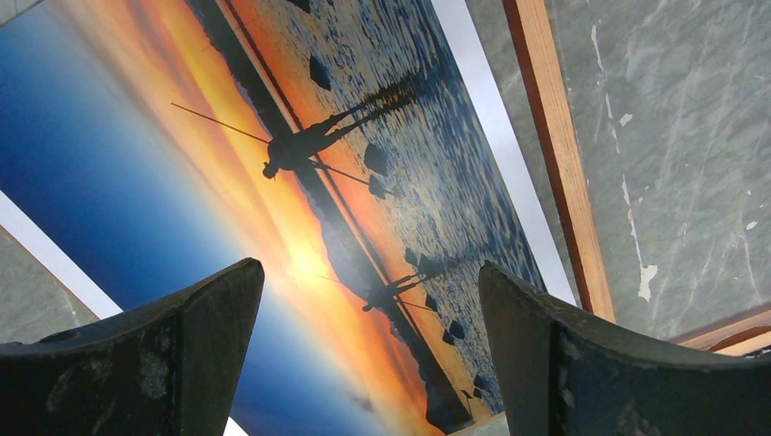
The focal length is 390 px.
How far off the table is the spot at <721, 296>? 0.00 meters
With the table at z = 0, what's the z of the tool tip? 0.11 meters
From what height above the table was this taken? 0.24 meters
